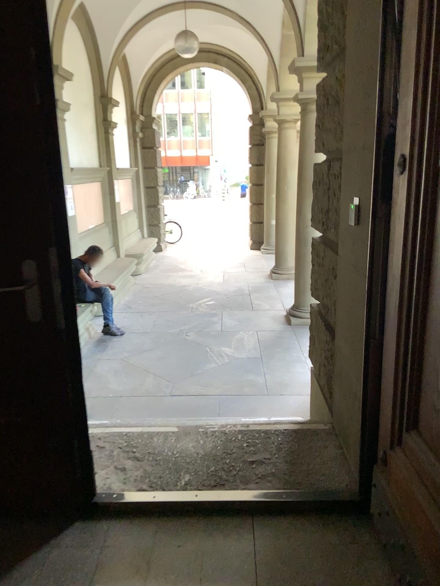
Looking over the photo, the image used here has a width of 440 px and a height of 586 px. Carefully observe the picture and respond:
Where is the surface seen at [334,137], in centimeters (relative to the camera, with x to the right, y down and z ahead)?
(66, -85, 277)

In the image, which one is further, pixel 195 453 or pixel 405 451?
pixel 195 453

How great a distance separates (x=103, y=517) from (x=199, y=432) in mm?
713

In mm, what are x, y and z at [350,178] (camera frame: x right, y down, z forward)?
(684, -562, 2537)

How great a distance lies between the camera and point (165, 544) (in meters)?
1.93

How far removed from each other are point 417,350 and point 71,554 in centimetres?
151

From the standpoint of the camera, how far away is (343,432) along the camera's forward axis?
2.50 metres

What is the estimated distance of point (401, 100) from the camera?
149cm

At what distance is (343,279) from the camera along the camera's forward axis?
2.41m

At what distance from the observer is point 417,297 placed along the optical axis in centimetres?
153

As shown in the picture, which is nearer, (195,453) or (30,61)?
(30,61)

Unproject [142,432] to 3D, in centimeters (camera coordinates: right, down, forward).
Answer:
(-43, 81, 270)

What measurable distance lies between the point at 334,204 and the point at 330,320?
28.6 inches

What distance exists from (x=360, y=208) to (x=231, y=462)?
135 centimetres

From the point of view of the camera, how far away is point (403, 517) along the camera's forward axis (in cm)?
160

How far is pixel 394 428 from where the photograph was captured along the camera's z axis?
1637 mm

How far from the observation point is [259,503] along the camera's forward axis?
2.11 m

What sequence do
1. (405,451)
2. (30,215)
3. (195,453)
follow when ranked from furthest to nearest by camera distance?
(195,453)
(30,215)
(405,451)

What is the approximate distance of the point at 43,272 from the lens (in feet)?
5.97

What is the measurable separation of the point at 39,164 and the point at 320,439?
190 cm

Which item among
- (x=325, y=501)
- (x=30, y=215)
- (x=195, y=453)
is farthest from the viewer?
(x=195, y=453)

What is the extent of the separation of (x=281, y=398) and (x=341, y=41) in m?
3.12

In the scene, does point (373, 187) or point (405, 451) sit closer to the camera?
point (405, 451)
